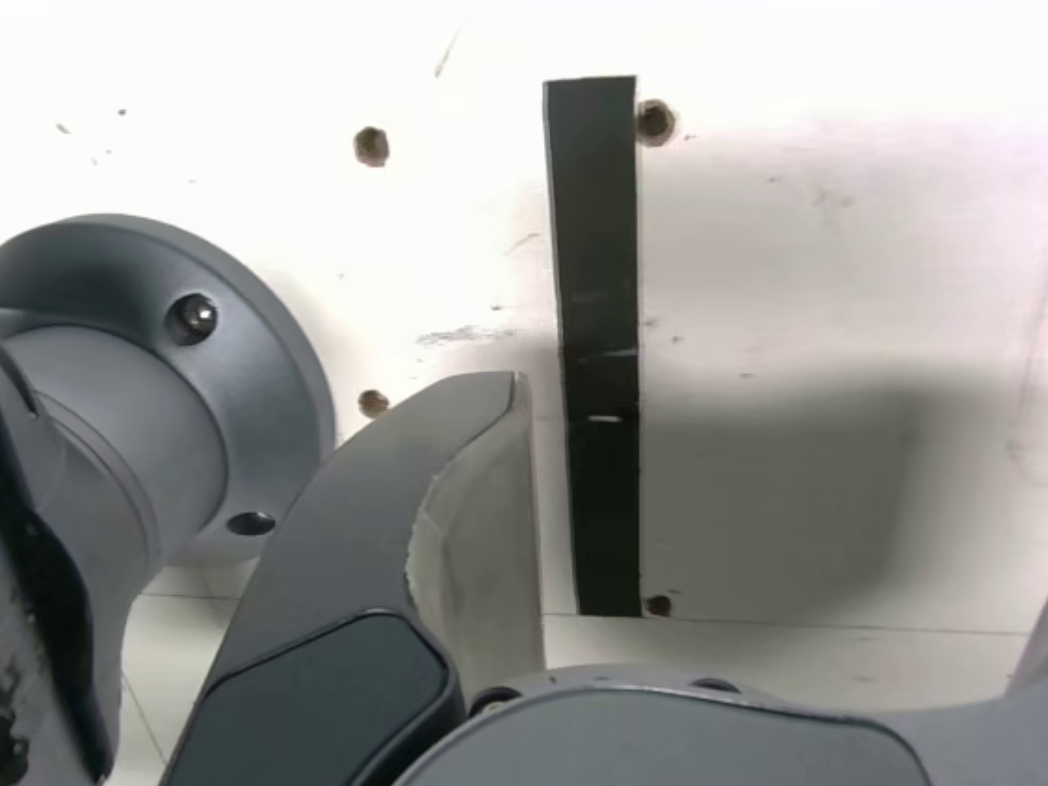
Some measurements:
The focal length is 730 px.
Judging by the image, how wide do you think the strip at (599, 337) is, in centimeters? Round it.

2

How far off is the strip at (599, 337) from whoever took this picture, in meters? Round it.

0.18

